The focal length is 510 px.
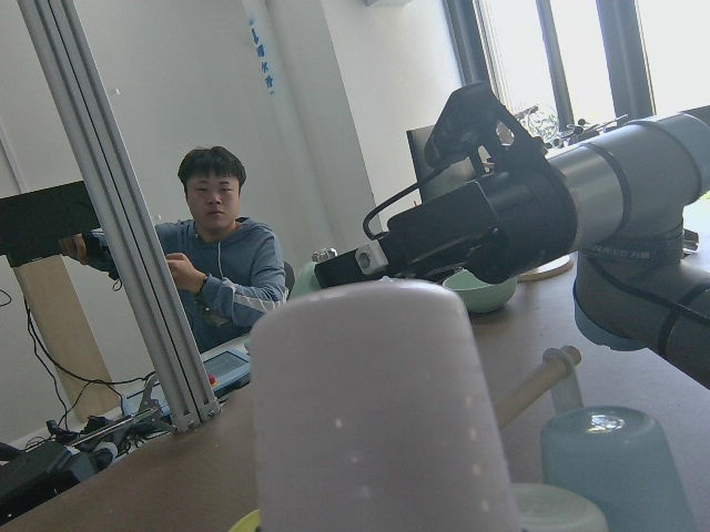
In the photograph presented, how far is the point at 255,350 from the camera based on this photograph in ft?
0.380

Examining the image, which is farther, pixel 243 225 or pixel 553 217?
pixel 243 225

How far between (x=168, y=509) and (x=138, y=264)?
1.071ft

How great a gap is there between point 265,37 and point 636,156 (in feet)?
8.905

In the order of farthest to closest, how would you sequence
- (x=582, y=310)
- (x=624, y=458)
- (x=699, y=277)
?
(x=582, y=310) → (x=699, y=277) → (x=624, y=458)

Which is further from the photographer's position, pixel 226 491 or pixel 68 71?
pixel 68 71

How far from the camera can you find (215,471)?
2.069ft

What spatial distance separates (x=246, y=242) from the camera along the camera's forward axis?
1.810 meters

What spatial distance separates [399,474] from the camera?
0.102 metres

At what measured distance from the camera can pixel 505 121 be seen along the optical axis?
1.183ft

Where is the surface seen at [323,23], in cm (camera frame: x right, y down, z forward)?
(-15.4, -119.1, 250.4)

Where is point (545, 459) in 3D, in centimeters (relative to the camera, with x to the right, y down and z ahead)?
(9.7, 9.8, 26.3)

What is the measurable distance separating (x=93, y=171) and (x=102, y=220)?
0.066m

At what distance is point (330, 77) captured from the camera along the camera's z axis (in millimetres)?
2576

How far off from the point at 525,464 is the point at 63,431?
90.6 centimetres

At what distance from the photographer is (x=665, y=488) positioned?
0.234 metres

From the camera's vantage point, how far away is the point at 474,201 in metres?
0.294

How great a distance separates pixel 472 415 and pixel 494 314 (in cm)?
81.2

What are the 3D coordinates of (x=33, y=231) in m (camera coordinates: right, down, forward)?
(-0.732, -0.085, 1.170)

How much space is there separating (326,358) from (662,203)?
33.3 cm

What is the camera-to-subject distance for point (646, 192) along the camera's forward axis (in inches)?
13.64

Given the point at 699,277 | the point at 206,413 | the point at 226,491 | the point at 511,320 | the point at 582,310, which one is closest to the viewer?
the point at 699,277

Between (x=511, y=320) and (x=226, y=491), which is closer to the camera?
(x=226, y=491)
